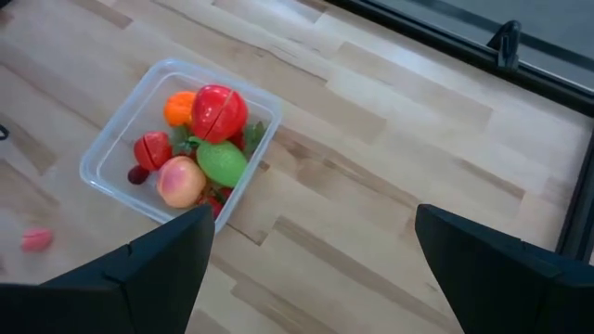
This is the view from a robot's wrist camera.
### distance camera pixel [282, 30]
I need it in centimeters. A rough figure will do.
45 centimeters

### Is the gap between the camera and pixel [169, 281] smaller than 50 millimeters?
No

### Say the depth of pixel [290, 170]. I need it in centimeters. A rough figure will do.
37 centimeters

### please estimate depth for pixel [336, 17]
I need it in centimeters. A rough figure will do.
46 centimeters

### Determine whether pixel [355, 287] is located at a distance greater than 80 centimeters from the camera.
No

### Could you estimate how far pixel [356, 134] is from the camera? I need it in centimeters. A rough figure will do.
39 centimeters

